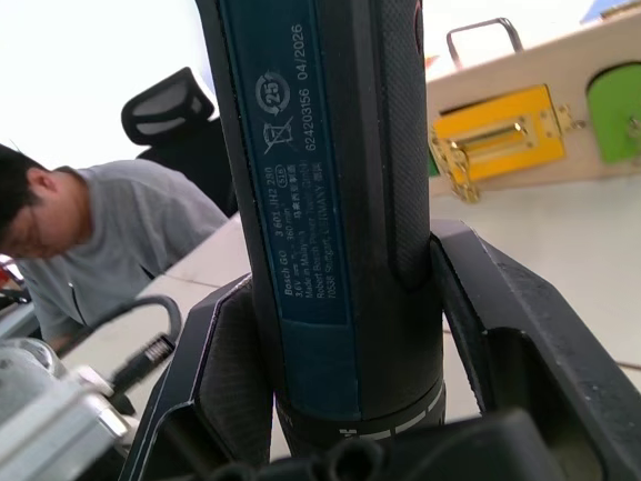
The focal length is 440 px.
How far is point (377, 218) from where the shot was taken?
6.6cm

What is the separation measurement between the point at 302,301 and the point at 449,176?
0.39m

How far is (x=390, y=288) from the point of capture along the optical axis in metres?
0.07

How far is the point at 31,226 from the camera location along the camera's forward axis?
2.676 feet

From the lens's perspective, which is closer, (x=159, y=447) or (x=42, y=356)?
(x=159, y=447)

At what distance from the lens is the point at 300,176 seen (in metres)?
0.06

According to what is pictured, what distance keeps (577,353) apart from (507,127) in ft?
1.18

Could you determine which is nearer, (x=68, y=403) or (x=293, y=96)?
(x=293, y=96)

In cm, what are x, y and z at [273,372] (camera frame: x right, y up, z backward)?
(-0.9, -2.5, -8.1)

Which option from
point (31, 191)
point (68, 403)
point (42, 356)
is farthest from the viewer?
point (31, 191)

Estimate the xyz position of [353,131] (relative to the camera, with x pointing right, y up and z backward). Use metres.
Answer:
(0.005, 0.015, -0.061)

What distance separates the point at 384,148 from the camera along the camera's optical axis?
0.208ft

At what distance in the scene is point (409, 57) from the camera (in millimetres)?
62

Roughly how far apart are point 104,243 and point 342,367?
37.53 inches

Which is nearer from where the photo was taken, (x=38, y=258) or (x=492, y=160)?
(x=492, y=160)

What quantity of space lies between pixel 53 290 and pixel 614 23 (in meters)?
1.04

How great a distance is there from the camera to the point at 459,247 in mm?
72

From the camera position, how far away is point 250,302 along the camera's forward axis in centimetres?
8.4

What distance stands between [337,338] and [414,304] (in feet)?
0.05

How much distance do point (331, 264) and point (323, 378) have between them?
0.02 metres

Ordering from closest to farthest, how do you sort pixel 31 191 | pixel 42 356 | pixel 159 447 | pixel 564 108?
pixel 159 447 → pixel 42 356 → pixel 564 108 → pixel 31 191

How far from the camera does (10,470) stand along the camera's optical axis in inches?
4.74

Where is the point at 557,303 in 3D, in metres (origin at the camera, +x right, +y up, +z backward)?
(0.033, -0.009, -0.061)
